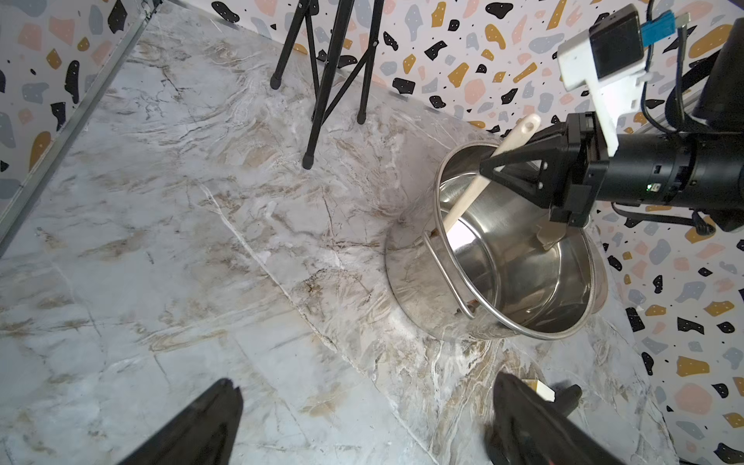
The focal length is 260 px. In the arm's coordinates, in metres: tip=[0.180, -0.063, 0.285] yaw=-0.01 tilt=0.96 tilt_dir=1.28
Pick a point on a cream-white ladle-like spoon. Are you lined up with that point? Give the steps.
Cream-white ladle-like spoon: pixel (469, 196)
Where the gripper would land if it went straight down: (285, 377)
Gap right in the image ≈ 0.180 m
Gap up in the image ≈ 0.191 m
Image right, in the arm's axes = (cos(yaw), sin(yaw)) = (cos(-0.01), sin(-0.01)) = (1.000, -0.010)
Image up, in the arm's axes = (-sin(yaw), cos(yaw)) = (0.010, 1.000)
Move = gap right × image right + gap up × image up = 0.180 × (1.000, -0.010) + 0.191 × (0.010, 1.000) = (0.182, 0.189) m
New position = tip + move = (0.180, -0.063) + (0.182, 0.189) = (0.362, 0.126) m
Distance to move = √(0.182² + 0.189²) = 0.262 m
Lined up (within 0.02 m)? 0.262 ≥ 0.02, so no
